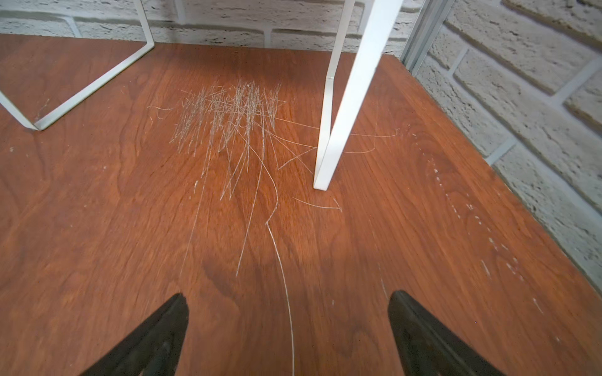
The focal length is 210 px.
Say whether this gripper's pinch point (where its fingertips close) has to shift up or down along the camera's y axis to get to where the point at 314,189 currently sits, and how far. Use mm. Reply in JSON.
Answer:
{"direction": "up", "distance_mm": 47}

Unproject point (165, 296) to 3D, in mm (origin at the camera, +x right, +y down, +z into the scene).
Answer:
(-86, 71, 144)

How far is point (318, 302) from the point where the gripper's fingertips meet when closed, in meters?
0.065

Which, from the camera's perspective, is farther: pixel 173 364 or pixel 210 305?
pixel 210 305

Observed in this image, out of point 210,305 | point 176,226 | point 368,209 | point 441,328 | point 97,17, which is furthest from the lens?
point 97,17

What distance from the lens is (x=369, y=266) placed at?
6.66 inches

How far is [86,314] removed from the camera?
134mm

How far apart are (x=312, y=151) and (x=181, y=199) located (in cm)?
13.8

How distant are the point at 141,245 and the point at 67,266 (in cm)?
4.6

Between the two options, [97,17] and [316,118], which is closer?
[316,118]

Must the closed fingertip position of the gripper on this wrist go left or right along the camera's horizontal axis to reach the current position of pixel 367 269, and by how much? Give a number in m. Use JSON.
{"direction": "right", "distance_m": 0.060}

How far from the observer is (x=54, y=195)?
0.584 feet

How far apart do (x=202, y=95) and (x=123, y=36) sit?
0.237 m

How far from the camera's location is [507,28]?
10.49 inches

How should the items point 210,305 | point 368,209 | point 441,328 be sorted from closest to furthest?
point 441,328, point 210,305, point 368,209

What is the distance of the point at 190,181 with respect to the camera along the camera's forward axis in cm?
20.0

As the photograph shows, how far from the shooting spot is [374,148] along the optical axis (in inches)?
9.80

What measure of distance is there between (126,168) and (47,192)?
0.059m

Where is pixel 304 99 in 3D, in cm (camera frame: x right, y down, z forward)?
(1.8, -11.1, 29.4)

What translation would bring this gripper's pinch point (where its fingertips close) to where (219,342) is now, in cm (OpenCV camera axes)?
(-4.6, 4.2, 3.8)

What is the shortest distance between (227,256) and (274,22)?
1.226ft

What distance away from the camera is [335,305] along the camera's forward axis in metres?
0.151

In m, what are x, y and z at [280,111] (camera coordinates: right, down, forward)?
(-0.014, -0.089, 0.273)

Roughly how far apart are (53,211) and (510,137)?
489mm

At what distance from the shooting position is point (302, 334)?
139 millimetres

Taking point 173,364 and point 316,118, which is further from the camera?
point 316,118

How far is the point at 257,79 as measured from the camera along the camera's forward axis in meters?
0.312
